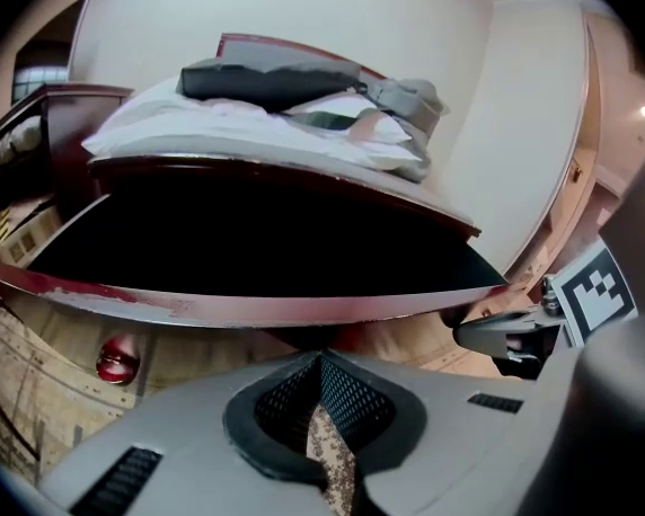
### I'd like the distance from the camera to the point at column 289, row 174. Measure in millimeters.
220 millimeters

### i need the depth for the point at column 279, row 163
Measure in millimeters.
213 millimeters

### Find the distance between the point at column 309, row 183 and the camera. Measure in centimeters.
23.4 centimeters

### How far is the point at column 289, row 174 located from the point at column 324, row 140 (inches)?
7.0 inches

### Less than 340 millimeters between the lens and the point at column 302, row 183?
yes

